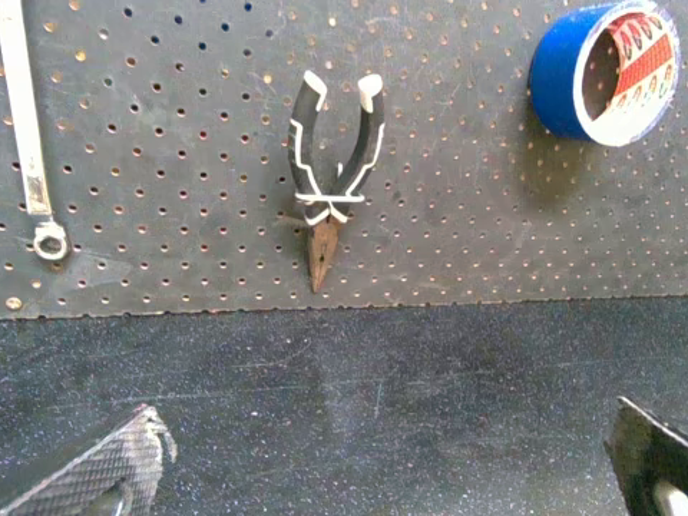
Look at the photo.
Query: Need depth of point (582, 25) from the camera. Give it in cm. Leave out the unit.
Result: 29.7
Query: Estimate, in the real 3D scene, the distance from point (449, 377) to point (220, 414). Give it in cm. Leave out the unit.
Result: 15.5
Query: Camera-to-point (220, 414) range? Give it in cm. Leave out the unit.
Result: 27.5
